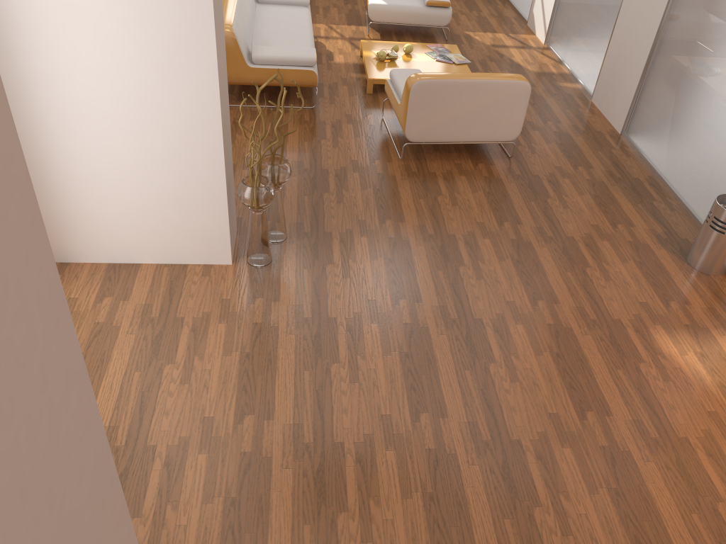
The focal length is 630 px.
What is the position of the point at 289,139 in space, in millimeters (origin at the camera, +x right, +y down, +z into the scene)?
(-577, -1045, 4944)

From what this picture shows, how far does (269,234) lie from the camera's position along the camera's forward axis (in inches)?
151

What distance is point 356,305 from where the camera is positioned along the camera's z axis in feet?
11.4

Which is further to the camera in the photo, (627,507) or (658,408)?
(658,408)

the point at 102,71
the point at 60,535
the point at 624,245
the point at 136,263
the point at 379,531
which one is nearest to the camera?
the point at 60,535

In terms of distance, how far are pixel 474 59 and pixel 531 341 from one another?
423cm

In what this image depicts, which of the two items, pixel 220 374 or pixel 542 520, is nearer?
pixel 542 520

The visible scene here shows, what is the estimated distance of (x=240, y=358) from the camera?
3.10m

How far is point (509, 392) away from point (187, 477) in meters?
1.53

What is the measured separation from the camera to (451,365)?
10.4ft

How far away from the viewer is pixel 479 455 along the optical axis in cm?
276

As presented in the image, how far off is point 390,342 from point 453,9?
6124 millimetres

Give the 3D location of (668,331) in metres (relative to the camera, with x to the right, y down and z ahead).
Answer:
(1.70, 0.33, 3.49)

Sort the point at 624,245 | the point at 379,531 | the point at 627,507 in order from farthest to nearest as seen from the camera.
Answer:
1. the point at 624,245
2. the point at 627,507
3. the point at 379,531

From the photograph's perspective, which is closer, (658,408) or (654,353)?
(658,408)

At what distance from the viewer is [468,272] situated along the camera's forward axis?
3779mm

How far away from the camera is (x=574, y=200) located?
14.9 feet

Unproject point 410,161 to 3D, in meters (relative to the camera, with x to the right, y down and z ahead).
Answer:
(0.37, -0.84, 4.80)

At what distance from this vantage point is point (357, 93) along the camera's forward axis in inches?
225

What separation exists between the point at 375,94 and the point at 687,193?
2.74 m

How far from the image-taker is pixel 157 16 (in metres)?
2.78

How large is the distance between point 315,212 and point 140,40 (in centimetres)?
163

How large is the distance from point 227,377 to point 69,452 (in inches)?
76.4
